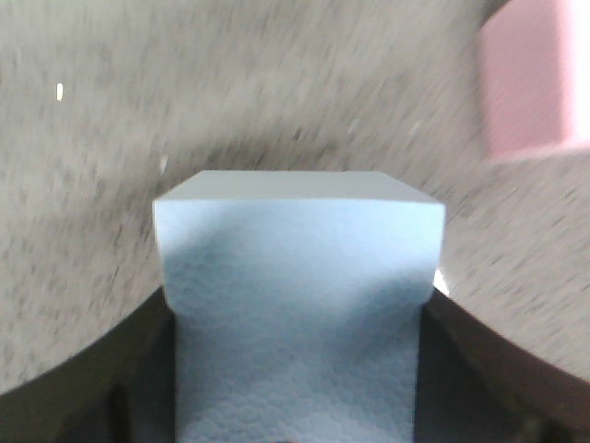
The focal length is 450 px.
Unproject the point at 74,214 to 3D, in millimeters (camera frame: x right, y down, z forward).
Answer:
(-105, 6, 216)

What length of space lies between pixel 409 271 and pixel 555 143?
0.354 feet

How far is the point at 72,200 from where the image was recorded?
8.52 inches

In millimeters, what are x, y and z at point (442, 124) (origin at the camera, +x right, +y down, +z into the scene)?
(72, -38, 222)

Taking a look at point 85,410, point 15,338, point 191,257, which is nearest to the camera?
point 85,410

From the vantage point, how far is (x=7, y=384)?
0.695ft

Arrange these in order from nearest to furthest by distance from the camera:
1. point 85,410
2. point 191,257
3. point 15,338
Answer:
point 85,410 → point 191,257 → point 15,338

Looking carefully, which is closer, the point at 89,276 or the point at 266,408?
the point at 266,408

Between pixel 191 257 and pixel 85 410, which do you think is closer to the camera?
pixel 85 410

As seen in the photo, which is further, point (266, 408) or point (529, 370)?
point (266, 408)

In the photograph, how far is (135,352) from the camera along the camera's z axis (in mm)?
79

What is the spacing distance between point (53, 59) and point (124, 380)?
0.197 metres

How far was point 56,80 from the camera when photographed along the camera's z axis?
0.715ft

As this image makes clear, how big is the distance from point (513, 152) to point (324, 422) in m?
0.147

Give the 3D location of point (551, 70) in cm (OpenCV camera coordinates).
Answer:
(9.3, -4.7, 16.6)

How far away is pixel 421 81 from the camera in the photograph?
0.731ft

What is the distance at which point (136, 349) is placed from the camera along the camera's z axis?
8.0cm

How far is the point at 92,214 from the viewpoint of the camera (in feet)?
0.711

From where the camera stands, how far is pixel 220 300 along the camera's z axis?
0.093 meters

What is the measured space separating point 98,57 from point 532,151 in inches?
7.89

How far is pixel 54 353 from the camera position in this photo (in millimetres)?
213

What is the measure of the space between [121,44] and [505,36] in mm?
174

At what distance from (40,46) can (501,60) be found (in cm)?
21.2
